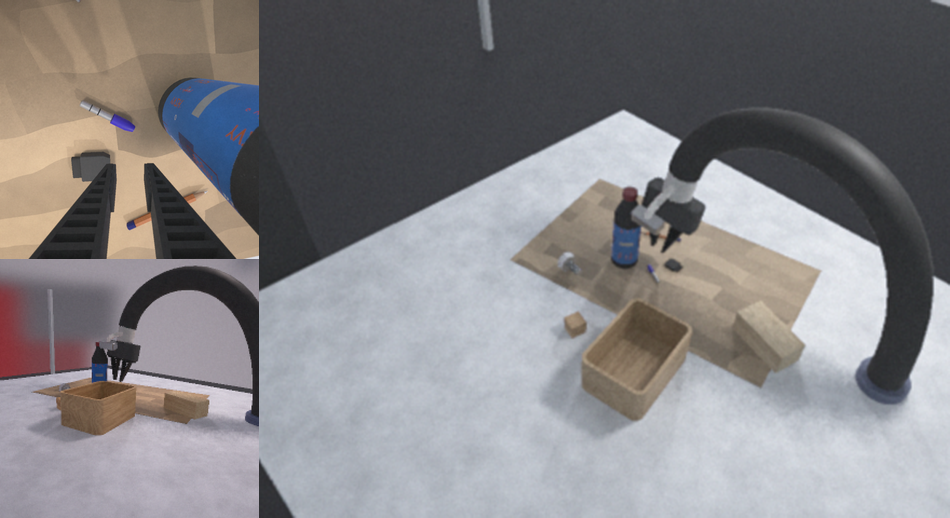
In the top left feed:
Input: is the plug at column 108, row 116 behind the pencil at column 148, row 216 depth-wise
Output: nope
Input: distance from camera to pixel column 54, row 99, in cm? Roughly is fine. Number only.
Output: 16
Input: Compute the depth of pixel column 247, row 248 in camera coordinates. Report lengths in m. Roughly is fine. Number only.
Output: 0.24
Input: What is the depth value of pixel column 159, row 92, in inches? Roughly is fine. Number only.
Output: 7
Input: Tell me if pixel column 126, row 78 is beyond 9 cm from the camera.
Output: yep
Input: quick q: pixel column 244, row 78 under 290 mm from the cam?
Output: yep
